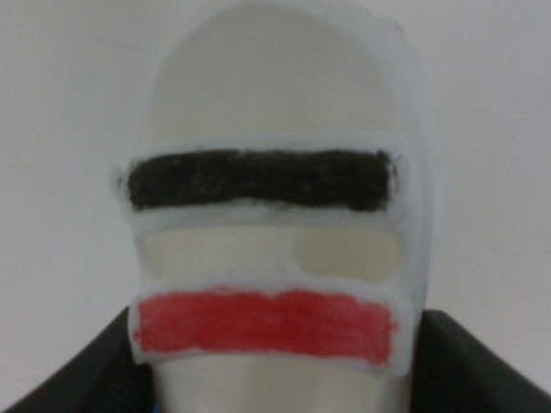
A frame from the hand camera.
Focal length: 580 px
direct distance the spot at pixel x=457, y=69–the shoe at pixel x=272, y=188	5.6 inches.
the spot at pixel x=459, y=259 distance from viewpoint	9.1 inches.
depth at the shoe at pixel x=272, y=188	3.7 inches.
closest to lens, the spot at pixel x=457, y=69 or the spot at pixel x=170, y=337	The spot at pixel x=170, y=337.
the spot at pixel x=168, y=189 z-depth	3.9 inches.
